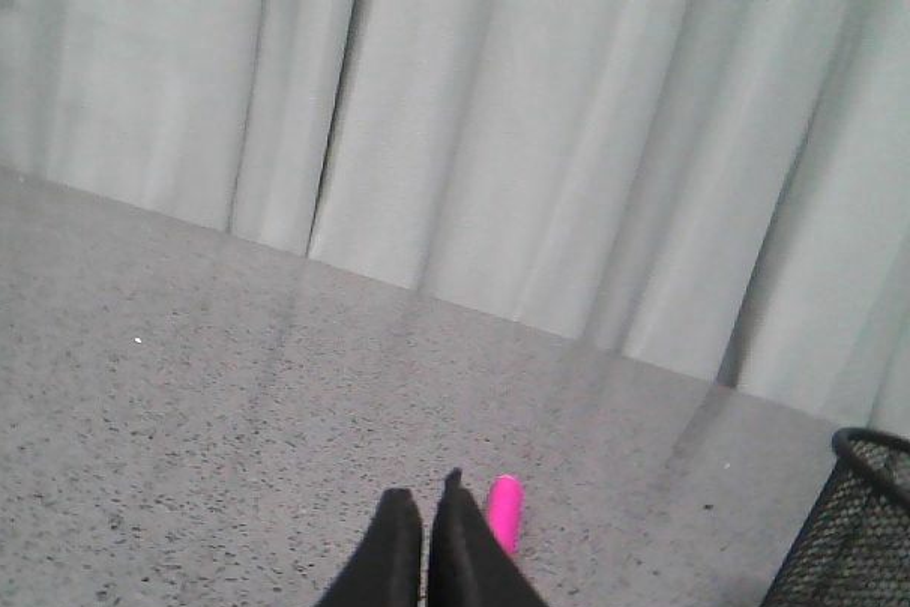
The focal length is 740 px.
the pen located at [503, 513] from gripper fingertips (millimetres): 209
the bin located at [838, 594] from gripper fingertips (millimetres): 224
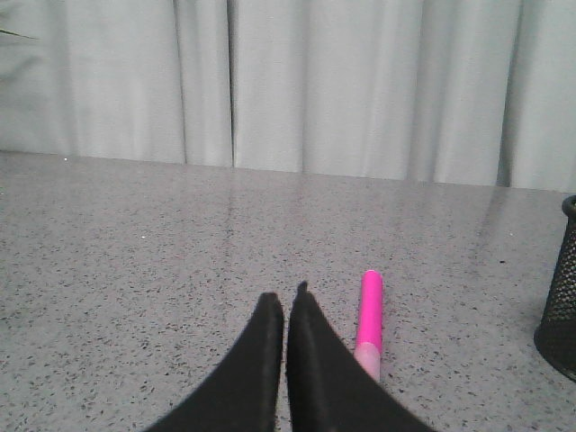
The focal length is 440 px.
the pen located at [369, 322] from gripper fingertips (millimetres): 180
